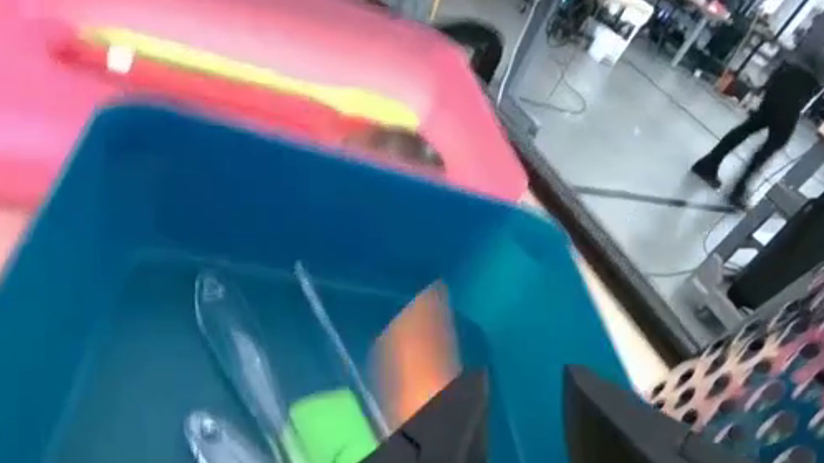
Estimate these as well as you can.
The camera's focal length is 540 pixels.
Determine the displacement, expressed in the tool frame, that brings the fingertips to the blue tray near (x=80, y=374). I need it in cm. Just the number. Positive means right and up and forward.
(-13.4, -2.7, 5.3)
